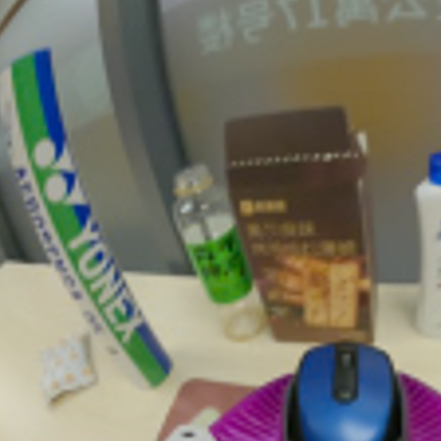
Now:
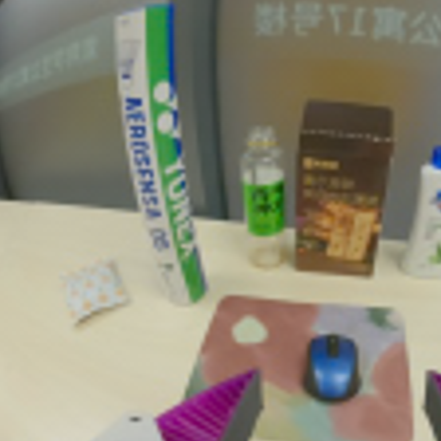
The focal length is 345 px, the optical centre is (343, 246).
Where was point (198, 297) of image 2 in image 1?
[160, 380]
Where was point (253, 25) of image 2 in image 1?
[199, 43]
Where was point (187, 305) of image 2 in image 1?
[148, 389]
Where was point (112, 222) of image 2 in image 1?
hidden
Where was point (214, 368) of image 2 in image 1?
out of view
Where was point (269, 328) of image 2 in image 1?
hidden
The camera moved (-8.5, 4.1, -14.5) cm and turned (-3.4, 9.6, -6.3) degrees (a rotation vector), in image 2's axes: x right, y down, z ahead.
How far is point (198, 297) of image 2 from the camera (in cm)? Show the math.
Same point in image 1: (160, 380)
Lens distortion: too large to triangulate
Estimated depth: about 45.6 cm
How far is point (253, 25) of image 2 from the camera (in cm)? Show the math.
Same point in image 1: (199, 43)
Lens distortion: too large to triangulate
Estimated depth: about 50.2 cm
